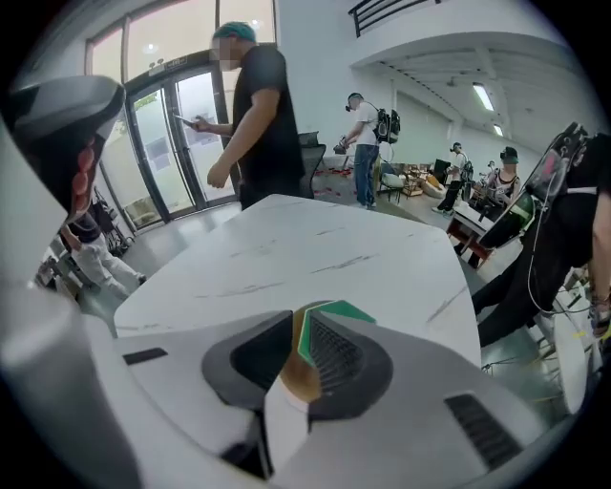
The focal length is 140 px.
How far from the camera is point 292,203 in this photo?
0.540 metres

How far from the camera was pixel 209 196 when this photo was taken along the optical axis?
2360mm

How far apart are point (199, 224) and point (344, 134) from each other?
2964 millimetres

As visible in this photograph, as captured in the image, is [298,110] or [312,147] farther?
[298,110]

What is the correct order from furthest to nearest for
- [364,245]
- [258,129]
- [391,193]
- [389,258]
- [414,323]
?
[391,193]
[258,129]
[364,245]
[389,258]
[414,323]

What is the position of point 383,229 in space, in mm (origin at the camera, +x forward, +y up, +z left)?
(385, 32, -229)

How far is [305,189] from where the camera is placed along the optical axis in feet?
4.547

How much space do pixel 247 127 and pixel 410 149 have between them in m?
4.270

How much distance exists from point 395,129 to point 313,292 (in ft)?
6.485

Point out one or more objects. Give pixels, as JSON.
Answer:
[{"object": "green dish", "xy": [346, 310]}, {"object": "brown dish", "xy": [303, 378]}]

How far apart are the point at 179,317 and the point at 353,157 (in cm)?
277.3

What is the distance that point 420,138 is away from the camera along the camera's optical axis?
8.787 feet

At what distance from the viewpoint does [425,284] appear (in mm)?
235

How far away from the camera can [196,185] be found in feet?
6.965

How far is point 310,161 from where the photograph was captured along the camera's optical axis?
1363mm

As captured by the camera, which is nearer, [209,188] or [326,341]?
[326,341]

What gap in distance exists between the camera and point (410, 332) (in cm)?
17.1

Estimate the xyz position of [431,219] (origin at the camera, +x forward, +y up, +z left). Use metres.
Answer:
(2.289, 0.430, -2.515)
